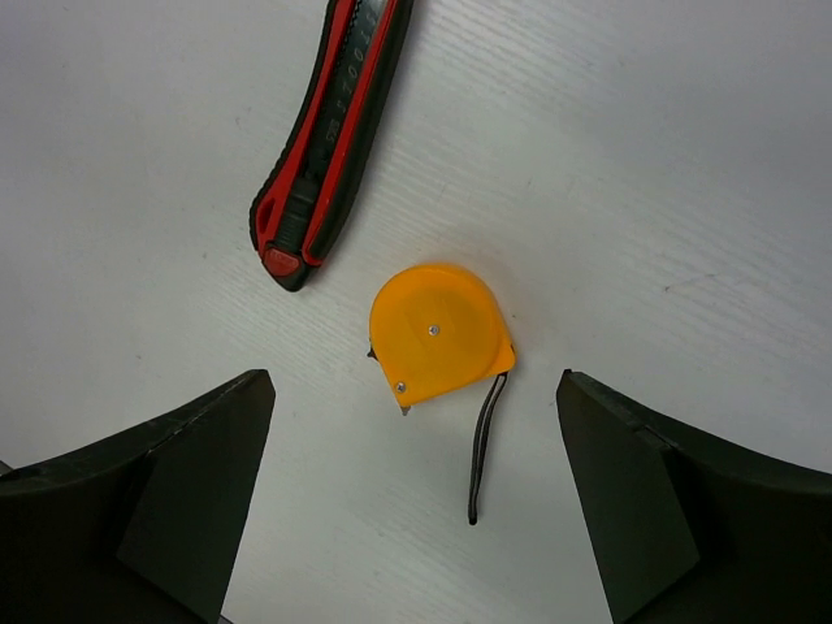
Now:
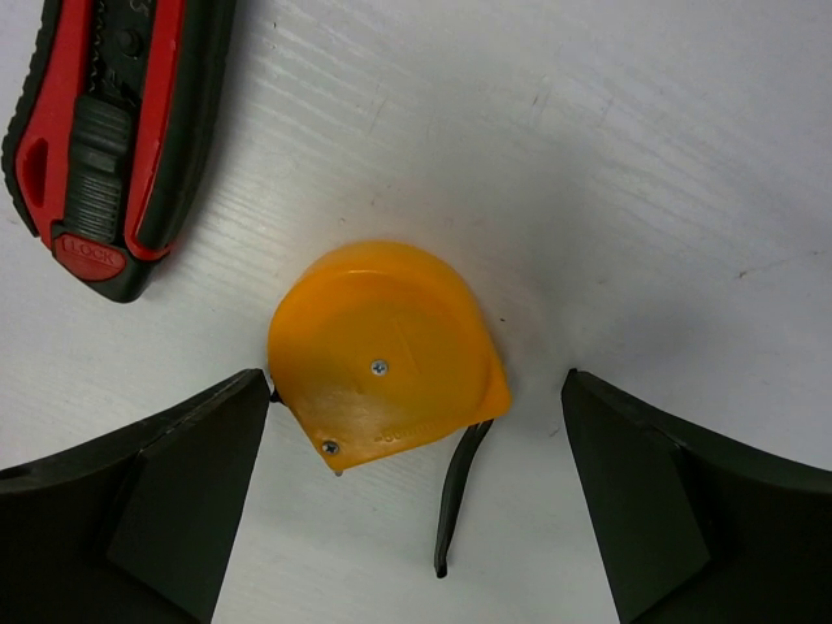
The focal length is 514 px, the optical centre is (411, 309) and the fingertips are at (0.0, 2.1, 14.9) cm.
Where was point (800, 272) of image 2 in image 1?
[705, 288]
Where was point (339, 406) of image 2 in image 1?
[409, 356]
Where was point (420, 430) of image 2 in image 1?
[455, 378]
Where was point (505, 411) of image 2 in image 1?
[510, 368]
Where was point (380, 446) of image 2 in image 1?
[430, 388]
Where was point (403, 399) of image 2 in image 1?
[446, 354]
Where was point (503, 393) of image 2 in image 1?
[510, 355]
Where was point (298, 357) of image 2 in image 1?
[387, 323]
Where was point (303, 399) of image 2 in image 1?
[387, 352]
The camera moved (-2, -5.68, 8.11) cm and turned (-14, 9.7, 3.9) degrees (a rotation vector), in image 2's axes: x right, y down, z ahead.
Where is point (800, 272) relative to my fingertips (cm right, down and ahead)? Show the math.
In image 1: (705, 288)
Lens distortion: small
With the camera's turn undone = (705, 288) rotated by (14, -9.7, -3.9) degrees = (602, 148)
Parallax in x = 602 - 800 = -198 px
Pixels from centre = 602 - 411 = 191 px
Depth = (focal length × move right - pixels from centre × move ahead) / parallax = (514 × (-2) - 191 × 8.11) / (-198) = (-1028 - 1549.01) / (-198) = -2577.01 / (-198) = 13.0 cm
Right of the camera ≈ 10.0 cm
Down from the camera ≈ -1.0 cm
From the fingertips = (right, down, depth) - fingertips = (10.0, -1.0, 13.0) - (0.0, 2.1, 14.9) = (10.0, -3.1, -1.9) cm
Would the fingertips close on that exact spot? no
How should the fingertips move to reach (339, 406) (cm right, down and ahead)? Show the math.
In image 1: (409, 356)
Lens distortion: small
With the camera's turn undone = (409, 356) rotated by (14, -9.7, -3.9) degrees = (319, 232)
Parallax in y = 232 - 406 = -174 px
Pixels from centre = 232 - 309 = -77 px
Depth = (focal length × move down - pixels from centre × move ahead) / parallax = (514 × (-5.68) - (-77) × 8.11) / (-174) = (-2919.52 - (-624.47)) / (-174) = -2295.05 / (-174) = 13.2 cm
Right of the camera = (x - centre x) × depth / focal length = (339 - 411) × 13.2 / 514 = -1.8 cm
Down from the camera = (y - centre y) × depth / focal length = (406 - 309) × 13.2 / 514 = 2.5 cm
From the fingertips = (right, down, depth) - fingertips = (-1.8, 2.5, 13.2) - (0.0, 2.1, 14.9) = (-1.8, 0.4, -1.7) cm
Would the fingertips close on that exact spot? maybe
